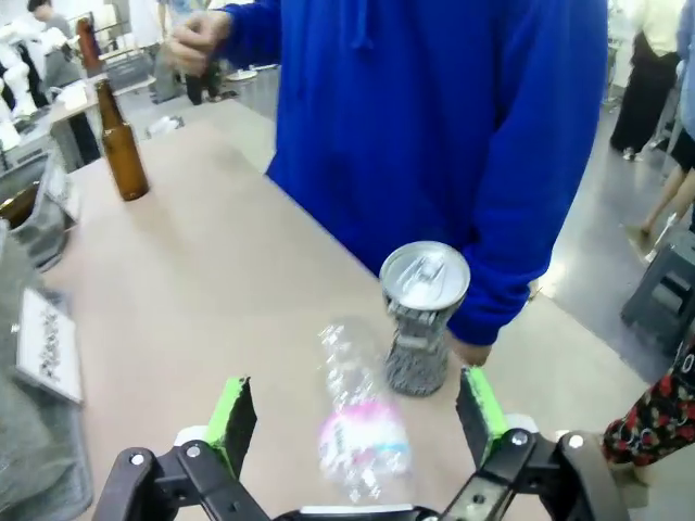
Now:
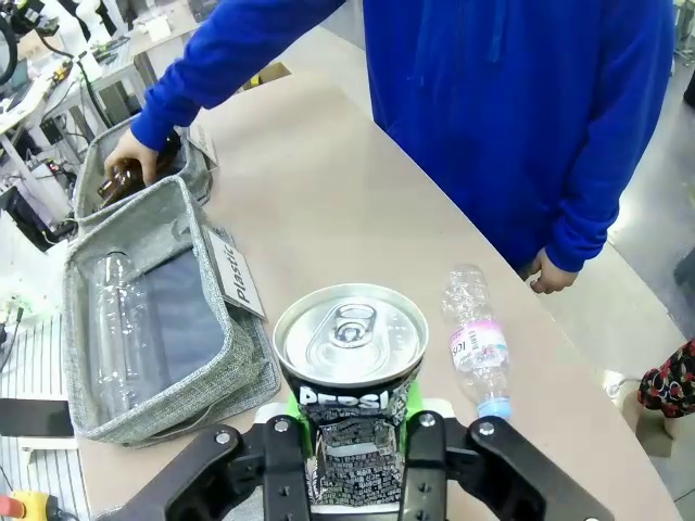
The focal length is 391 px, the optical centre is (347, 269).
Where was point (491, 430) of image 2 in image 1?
on the gripper
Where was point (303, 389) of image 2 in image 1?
moved
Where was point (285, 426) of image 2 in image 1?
on the gripper
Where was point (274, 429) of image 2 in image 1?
on the gripper
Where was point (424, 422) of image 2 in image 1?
on the gripper
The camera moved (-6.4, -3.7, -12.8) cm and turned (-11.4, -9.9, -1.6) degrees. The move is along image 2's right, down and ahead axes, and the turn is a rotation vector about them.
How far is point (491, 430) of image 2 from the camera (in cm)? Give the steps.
Match in image 1: it moves with the camera, so can't triangulate
Depth by eye ≈ 9.5 cm
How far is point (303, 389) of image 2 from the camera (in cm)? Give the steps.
Match in image 1: it moved, so can't triangulate
Depth by eye ≈ 11.2 cm
